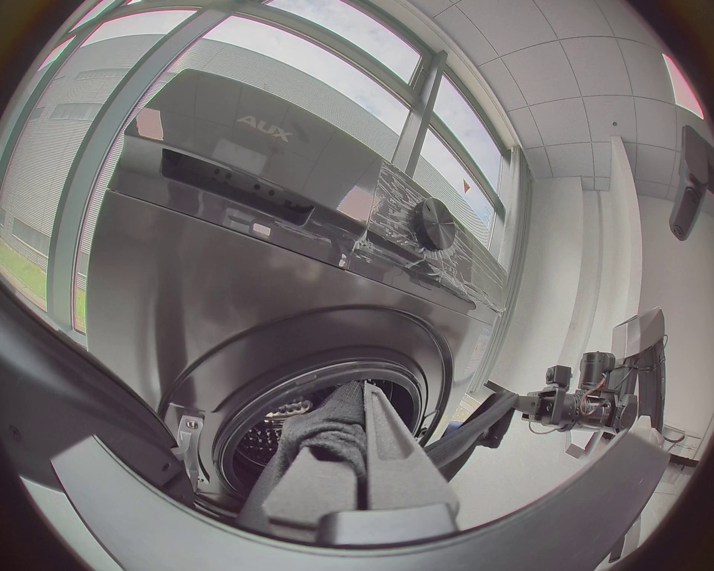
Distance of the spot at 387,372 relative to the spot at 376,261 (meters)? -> ~0.136 m
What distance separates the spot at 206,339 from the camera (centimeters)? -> ~12.3 cm
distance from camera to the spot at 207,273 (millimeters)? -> ~115 mm
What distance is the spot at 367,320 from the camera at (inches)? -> ~7.7 in
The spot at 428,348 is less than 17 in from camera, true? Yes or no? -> Yes
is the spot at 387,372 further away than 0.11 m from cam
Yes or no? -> Yes
